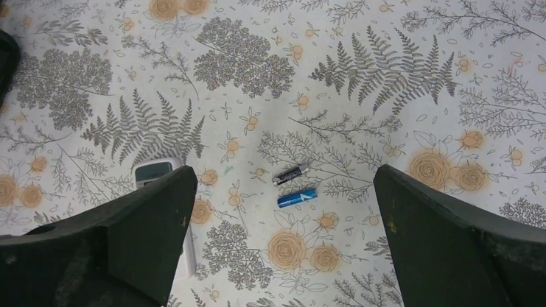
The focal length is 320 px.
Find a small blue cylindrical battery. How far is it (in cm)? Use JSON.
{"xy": [303, 196], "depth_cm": 33.5}
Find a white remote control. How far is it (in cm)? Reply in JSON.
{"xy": [149, 170], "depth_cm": 35.1}
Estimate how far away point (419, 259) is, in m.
0.101
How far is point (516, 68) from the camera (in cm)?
33.4
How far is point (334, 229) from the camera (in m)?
0.336
